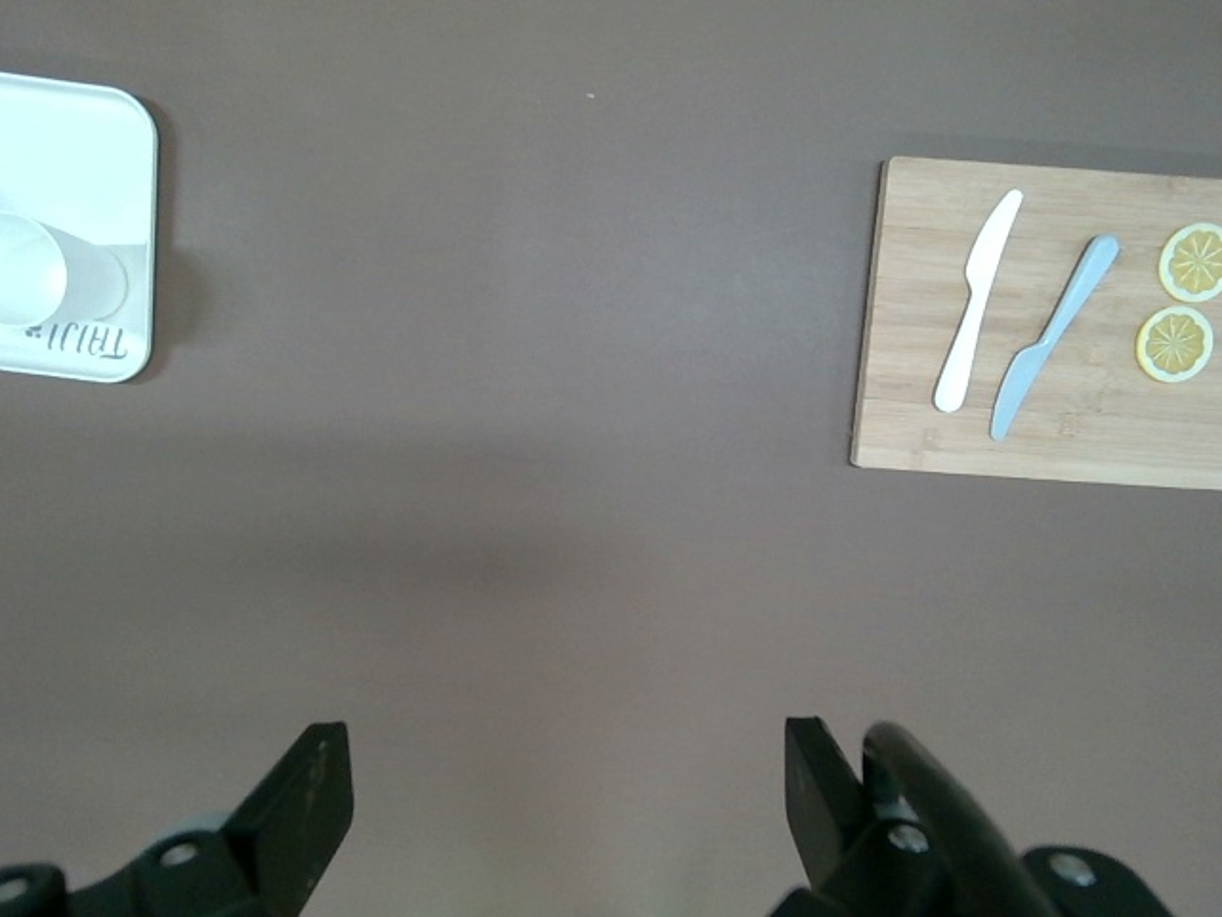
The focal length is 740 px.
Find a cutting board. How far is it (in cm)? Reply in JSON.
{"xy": [1096, 421], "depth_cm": 58.8}
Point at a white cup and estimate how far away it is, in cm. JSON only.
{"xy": [58, 276], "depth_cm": 54.6}
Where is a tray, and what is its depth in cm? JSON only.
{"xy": [79, 151], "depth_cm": 55.9}
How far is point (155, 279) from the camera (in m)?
0.58
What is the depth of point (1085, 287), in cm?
57.0
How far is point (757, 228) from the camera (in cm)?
57.5
